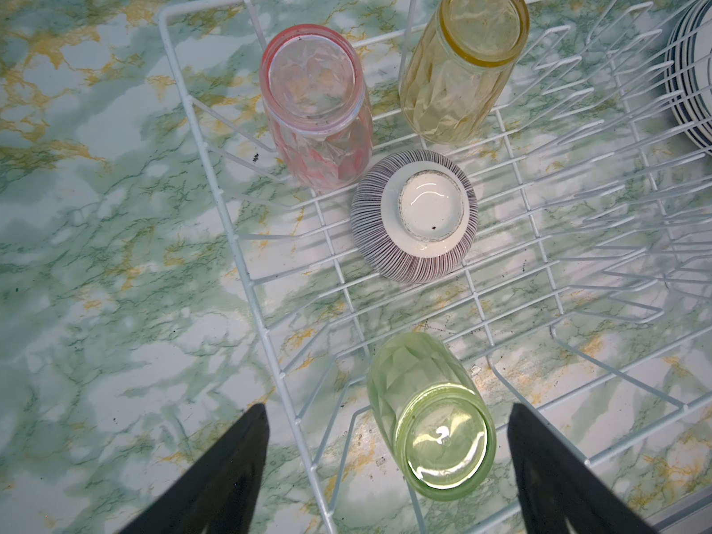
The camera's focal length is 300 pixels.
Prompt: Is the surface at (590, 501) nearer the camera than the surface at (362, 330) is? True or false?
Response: True.

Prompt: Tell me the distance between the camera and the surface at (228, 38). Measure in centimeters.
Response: Approximately 28.6 cm.

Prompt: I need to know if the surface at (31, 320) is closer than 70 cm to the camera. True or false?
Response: True.

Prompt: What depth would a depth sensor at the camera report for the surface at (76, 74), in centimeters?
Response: Approximately 28.2 cm.

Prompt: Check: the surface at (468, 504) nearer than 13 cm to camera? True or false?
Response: False.

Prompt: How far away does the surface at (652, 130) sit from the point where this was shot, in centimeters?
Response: Approximately 30.1 cm.

